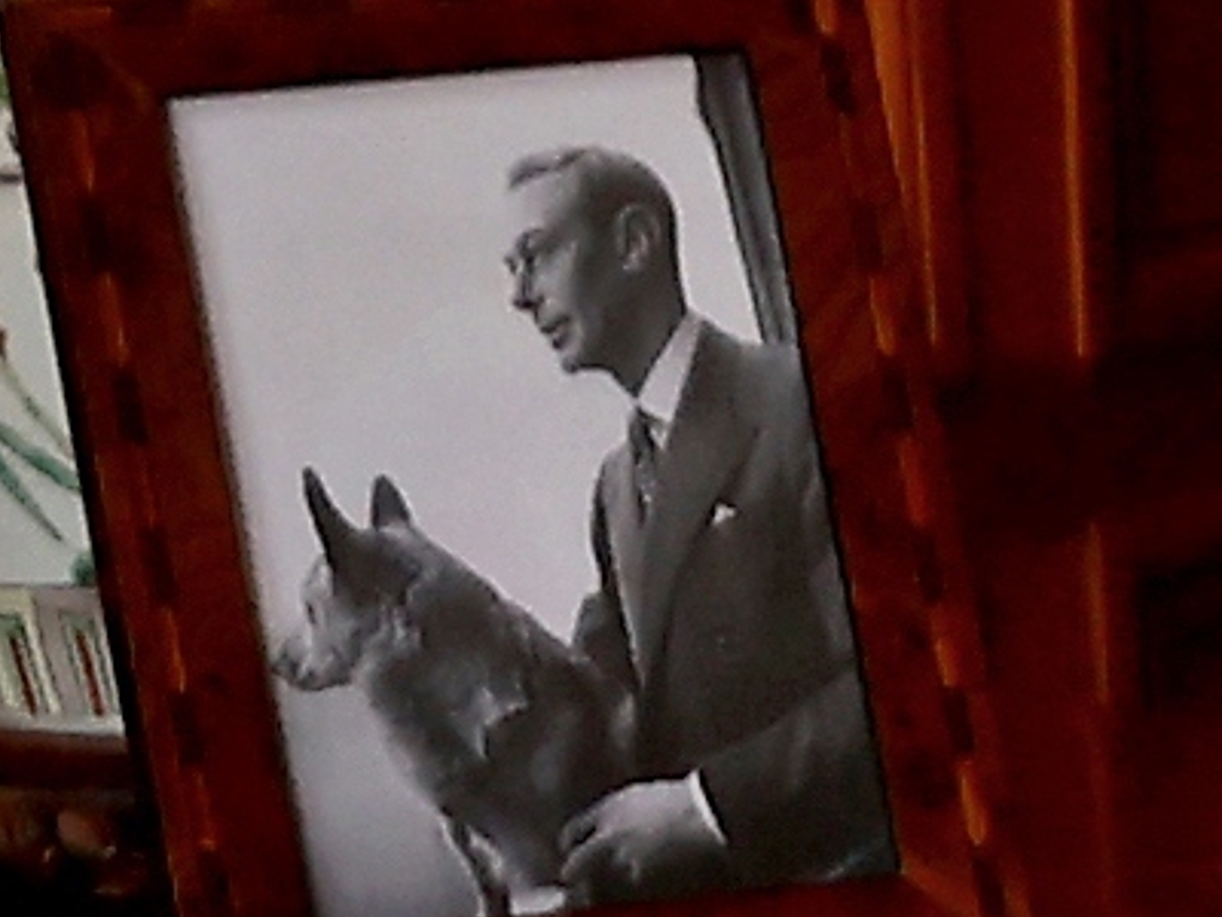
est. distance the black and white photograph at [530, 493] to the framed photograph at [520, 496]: 0.1 inches
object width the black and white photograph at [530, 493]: 5.2 inches
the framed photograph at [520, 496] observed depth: 46.5 inches
